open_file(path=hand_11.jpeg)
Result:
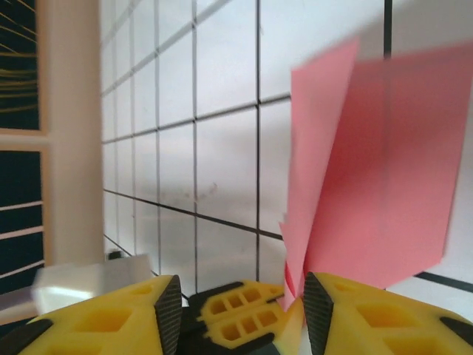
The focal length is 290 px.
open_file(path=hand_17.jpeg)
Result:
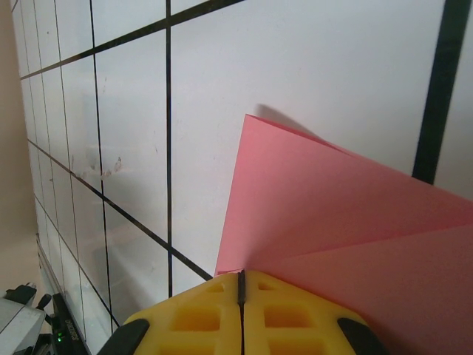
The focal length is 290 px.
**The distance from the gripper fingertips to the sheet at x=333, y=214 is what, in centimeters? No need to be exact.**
4 cm.

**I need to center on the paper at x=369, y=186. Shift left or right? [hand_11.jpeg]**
Right.

